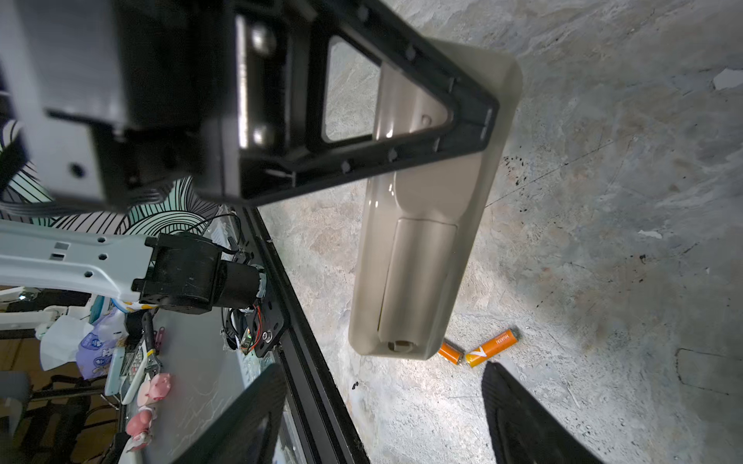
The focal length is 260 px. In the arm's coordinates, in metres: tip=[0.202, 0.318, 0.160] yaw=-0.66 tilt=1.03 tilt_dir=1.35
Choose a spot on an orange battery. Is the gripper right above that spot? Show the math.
Orange battery: pixel (492, 347)
Spot straight below the gripper: (489, 363)
Offset right in the picture ≈ 0.006 m
Offset up in the picture ≈ 0.011 m
Picture right, in the arm's axes = (cos(yaw), sin(yaw)) = (cos(-0.66), sin(-0.66)) = (0.790, -0.613)
Picture up, in the arm's axes = (-sin(yaw), cos(yaw)) = (0.613, 0.790)
Move = offset right × picture right + offset up × picture up = 0.006 × (0.790, -0.613) + 0.011 × (0.613, 0.790) = (0.011, 0.005) m
New position = tip + move = (0.202, 0.318) + (0.011, 0.005) = (0.213, 0.323) m
Distance to move = √(0.011² + 0.005²) = 0.012 m
Lined up (within 0.02 m)? 0.012 < 0.02, so yes
